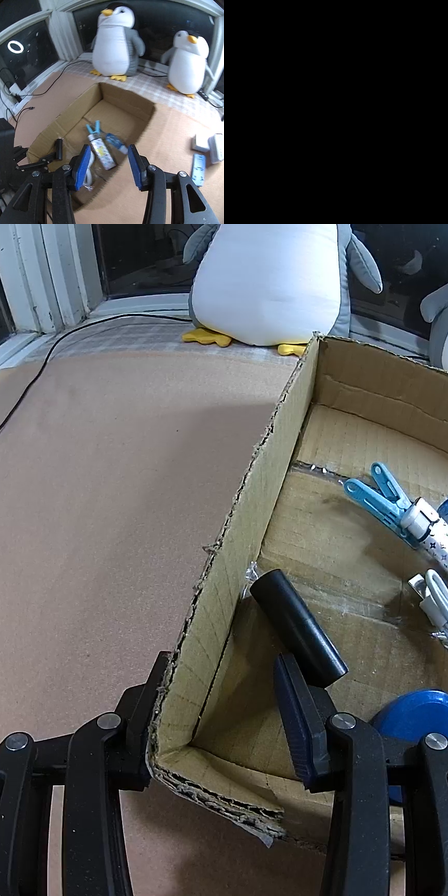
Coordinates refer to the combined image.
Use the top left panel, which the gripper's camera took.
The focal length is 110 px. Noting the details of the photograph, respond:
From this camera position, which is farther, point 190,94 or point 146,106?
point 190,94

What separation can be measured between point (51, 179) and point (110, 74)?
36.8cm

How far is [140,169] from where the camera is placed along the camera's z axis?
0.071 metres

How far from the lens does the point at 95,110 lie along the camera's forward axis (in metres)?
0.284

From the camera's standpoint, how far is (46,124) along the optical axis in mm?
287

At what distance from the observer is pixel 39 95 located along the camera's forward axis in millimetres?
395

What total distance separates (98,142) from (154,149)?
122 mm

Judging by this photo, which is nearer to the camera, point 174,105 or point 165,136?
point 165,136

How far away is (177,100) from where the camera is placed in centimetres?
28.7

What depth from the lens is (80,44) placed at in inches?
20.51

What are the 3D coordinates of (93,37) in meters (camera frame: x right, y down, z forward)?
(-0.092, -0.393, 0.458)

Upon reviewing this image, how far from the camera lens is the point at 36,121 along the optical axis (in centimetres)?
30.1

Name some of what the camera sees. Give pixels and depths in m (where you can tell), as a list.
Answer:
- white case (218, 148)
- white charger (200, 142)
- open cardboard box (125, 91): 0.237 m
- white patterned lighter (102, 153): 0.197 m

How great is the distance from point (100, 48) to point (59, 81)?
0.807ft

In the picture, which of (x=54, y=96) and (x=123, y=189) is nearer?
(x=123, y=189)

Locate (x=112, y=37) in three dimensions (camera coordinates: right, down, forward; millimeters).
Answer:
(4, -236, 279)

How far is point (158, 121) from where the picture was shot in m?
0.249

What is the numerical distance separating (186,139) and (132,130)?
0.461 ft
